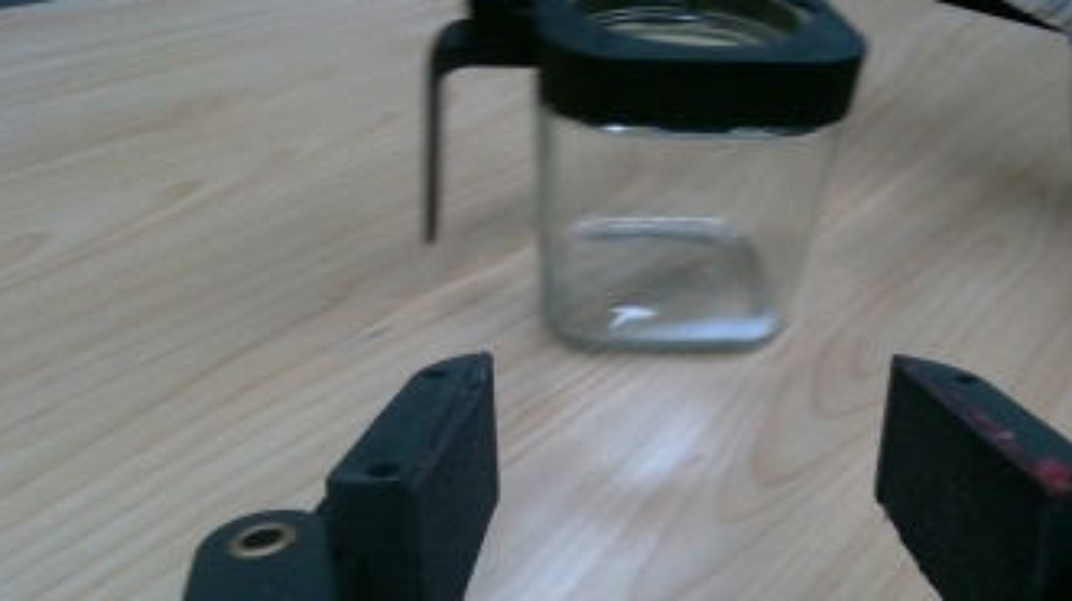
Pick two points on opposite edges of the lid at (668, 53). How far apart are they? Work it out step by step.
Physical span ~ 6.8 cm
Edge pixels: (537, 53), (862, 53)
Span in pixels = 862 - 537 = 325 px
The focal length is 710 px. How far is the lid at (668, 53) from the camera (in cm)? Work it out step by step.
Depth = focal length * physical span / span in pixels = 710 * 6.8 / 325 = 14.9 cm
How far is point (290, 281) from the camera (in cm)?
21.3
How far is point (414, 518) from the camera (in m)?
0.069
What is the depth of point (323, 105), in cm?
30.3
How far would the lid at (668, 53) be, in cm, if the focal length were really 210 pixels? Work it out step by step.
Depth = focal length * physical span / span in pixels = 210 * 6.8 / 325 = 4.4 cm
